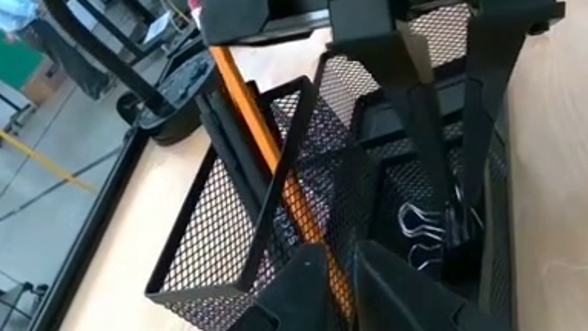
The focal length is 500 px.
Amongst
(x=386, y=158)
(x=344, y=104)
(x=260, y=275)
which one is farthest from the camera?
(x=344, y=104)

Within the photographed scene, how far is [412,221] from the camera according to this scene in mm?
240

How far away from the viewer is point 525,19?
158mm

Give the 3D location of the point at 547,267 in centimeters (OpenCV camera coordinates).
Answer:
(10.3, 4.1, 20.1)

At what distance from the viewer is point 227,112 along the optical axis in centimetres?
22.1

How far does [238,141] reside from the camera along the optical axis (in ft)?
0.72

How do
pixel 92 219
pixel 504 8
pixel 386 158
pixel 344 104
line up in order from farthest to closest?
pixel 92 219 > pixel 344 104 > pixel 386 158 > pixel 504 8

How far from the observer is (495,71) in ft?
0.57

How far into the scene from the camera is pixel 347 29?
0.18 m

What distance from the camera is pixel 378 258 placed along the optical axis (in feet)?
0.31

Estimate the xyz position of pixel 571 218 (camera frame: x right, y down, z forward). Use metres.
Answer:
(0.116, 0.022, 0.208)

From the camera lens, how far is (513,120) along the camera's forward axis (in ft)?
0.86

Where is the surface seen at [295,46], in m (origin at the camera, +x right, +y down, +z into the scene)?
(0.001, -0.120, 0.502)

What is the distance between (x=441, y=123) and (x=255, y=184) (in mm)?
80

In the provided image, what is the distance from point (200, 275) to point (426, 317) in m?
0.14

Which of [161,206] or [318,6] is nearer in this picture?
[318,6]

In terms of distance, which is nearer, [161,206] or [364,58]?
[364,58]

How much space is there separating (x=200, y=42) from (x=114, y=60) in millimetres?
158

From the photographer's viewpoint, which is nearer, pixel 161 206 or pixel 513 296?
pixel 513 296

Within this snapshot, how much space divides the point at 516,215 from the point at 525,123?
0.06m

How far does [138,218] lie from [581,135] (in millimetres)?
386

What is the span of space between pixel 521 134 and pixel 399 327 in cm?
20.7

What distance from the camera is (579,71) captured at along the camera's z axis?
25.5 cm
